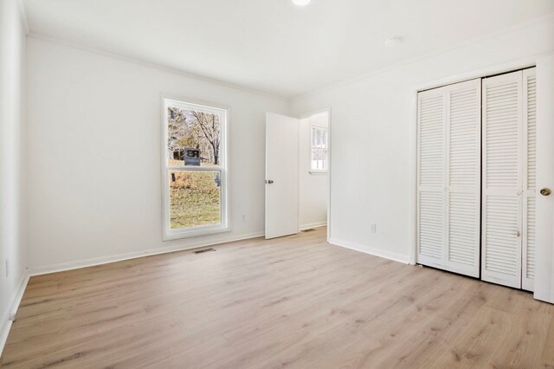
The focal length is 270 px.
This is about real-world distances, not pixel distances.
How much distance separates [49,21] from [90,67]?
586mm

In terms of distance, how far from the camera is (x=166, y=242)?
12.4 ft

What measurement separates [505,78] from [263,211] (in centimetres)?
370

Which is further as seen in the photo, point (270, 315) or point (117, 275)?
point (117, 275)

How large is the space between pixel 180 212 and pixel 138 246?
28.1 inches

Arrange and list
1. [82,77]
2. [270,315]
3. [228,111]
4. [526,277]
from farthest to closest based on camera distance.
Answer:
[228,111], [82,77], [526,277], [270,315]

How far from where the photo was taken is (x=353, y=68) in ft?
12.1

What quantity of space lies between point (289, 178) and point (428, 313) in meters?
3.18

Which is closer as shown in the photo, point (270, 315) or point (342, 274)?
point (270, 315)

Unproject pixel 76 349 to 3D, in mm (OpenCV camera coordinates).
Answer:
(-1260, 1037, 1669)

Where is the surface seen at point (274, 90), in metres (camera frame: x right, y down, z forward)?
(-0.04, -1.66, 4.70)

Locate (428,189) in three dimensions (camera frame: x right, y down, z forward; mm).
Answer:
(1840, 58, 3234)

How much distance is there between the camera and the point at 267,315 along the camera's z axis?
2.08 metres

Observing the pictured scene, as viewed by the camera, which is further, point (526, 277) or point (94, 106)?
point (94, 106)

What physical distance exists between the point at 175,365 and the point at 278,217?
10.9 feet

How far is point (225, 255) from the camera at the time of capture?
3.63 m

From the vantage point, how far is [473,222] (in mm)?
2865

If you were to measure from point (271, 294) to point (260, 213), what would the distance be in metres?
2.43

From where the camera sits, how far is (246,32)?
9.05 ft

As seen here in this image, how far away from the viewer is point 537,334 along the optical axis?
6.03 feet

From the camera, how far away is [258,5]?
233 cm

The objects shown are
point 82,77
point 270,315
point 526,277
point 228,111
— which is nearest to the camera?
point 270,315

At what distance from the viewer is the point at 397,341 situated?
176 centimetres
